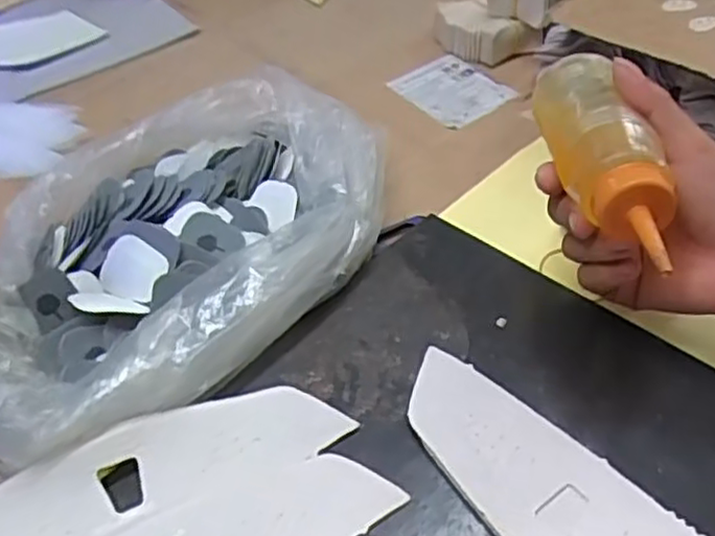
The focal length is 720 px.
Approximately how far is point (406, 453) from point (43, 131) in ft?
1.313

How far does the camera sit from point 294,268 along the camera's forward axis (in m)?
0.385

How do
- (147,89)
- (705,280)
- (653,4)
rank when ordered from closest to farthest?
(705,280) < (653,4) < (147,89)

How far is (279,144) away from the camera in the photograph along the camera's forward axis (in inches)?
18.62

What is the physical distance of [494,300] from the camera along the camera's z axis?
15.88 inches

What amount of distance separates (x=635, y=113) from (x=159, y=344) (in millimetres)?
249

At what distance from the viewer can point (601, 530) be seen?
0.990ft

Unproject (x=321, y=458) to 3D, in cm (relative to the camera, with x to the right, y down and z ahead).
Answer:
(-1.6, 8.9, 35.0)

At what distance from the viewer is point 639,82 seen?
325mm

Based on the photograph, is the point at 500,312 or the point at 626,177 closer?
the point at 626,177

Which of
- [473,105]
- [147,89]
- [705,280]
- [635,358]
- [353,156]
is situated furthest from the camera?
[147,89]

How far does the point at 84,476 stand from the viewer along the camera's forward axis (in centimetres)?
34.8

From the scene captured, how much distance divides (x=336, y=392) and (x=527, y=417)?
97 millimetres

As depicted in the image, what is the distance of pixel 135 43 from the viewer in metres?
0.704

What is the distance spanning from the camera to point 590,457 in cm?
32.8

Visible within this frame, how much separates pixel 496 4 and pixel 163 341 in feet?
1.332

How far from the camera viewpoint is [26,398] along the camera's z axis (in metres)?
0.346

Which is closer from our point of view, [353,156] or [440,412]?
[440,412]

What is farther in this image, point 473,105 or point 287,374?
point 473,105

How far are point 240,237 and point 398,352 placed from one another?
11.7 centimetres

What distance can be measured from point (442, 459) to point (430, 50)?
0.417 metres

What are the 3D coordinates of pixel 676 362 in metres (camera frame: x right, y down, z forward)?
(0.166, 0.049, 0.362)

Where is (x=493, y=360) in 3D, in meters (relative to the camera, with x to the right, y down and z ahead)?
(0.071, 0.048, 0.373)
